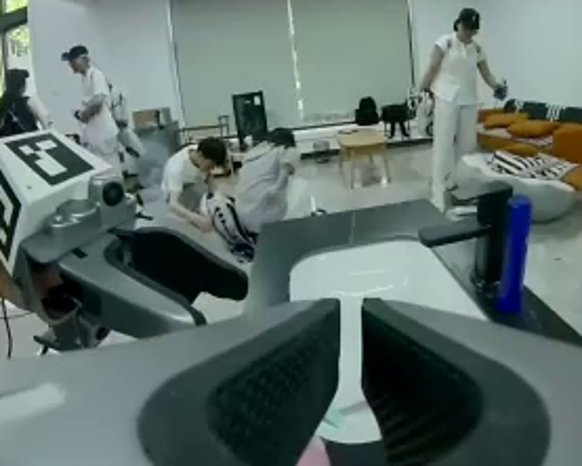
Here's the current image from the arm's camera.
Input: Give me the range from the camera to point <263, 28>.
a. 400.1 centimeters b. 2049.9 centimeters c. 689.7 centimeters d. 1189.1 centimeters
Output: a
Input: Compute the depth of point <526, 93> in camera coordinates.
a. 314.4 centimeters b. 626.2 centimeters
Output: a
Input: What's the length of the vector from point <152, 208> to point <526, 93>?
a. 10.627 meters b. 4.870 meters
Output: b
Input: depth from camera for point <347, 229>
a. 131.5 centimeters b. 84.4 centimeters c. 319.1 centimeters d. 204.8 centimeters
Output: b
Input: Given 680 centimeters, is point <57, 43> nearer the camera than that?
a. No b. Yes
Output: b
